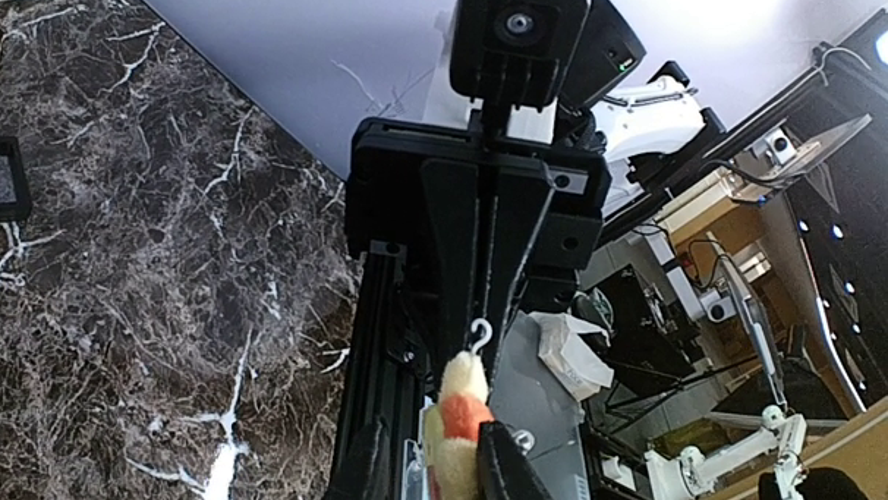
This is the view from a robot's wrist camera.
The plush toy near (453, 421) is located 10 millimetres from the end effector's fingertips.
